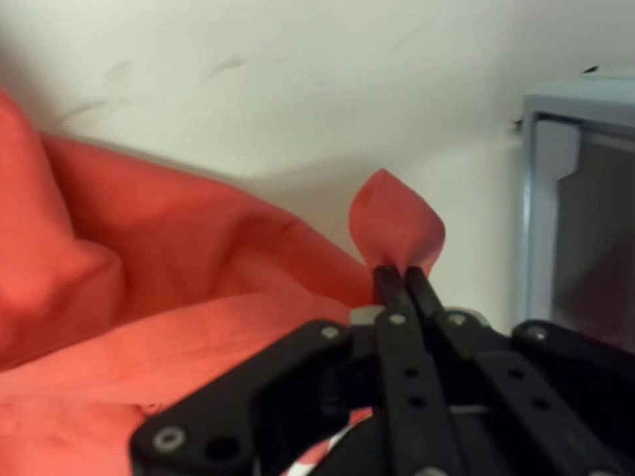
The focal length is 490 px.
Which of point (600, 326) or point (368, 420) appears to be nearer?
point (368, 420)

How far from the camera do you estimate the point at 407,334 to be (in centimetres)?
12.0

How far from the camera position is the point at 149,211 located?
22.9 cm

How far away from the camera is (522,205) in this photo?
0.225 m

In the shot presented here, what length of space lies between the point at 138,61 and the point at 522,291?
213 millimetres

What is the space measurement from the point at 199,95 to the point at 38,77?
0.236ft

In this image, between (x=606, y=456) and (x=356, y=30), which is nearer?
(x=606, y=456)

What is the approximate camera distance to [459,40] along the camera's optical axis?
0.230m

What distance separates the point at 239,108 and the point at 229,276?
8.1 centimetres

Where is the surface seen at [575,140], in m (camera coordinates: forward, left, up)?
(0.176, -0.092, 0.035)

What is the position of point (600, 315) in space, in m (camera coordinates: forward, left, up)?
(0.182, -0.105, -0.029)

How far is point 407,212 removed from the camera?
0.573ft

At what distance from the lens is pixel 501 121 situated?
0.245 m

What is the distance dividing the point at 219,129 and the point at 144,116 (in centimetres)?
3.5

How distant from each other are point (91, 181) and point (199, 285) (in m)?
0.069

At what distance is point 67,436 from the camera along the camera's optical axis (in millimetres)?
236

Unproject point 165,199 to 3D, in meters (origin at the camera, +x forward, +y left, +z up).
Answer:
(0.228, 0.072, 0.018)

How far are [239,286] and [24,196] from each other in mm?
100

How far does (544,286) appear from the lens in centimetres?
21.9

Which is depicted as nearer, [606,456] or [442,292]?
[606,456]

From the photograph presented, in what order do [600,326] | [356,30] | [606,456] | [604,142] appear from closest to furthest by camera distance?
[606,456], [604,142], [600,326], [356,30]

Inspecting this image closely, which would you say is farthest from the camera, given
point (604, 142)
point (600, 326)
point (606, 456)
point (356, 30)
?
point (356, 30)

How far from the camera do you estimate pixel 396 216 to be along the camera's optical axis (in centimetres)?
17.5
